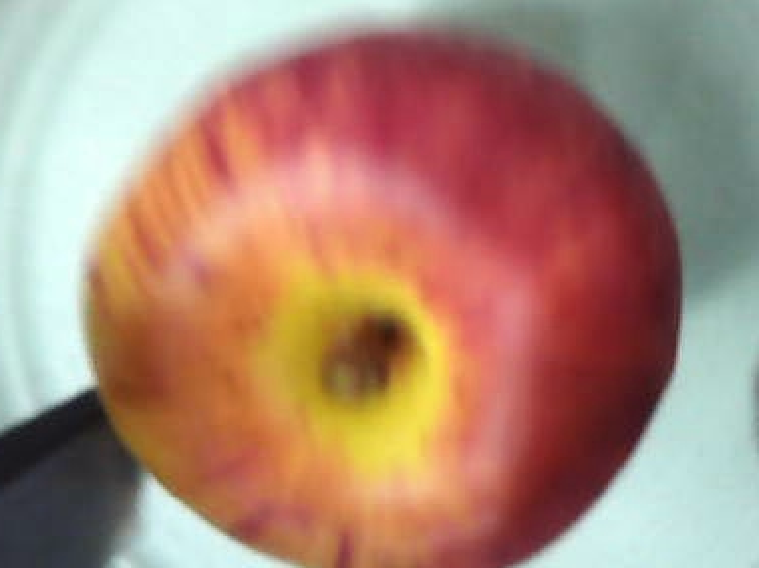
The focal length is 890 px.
Side to side, the width of the apple at column 384, row 283 is about 6.1 cm.
